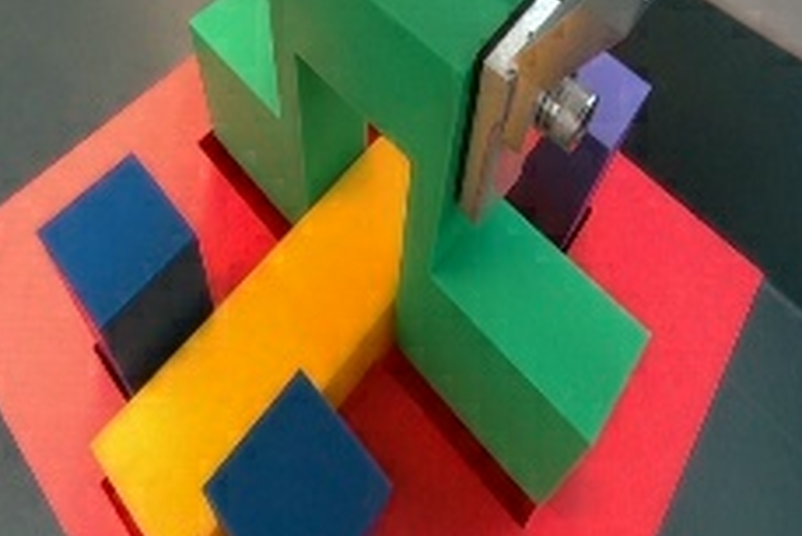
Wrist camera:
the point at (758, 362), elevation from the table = 0.0 cm
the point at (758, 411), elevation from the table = 0.0 cm
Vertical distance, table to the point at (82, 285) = 10.8 cm
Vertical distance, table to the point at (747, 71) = 6.6 cm
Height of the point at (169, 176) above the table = 5.3 cm
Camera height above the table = 23.3 cm
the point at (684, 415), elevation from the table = 5.4 cm
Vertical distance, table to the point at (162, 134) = 5.2 cm
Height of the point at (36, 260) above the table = 5.3 cm
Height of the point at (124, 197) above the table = 10.8 cm
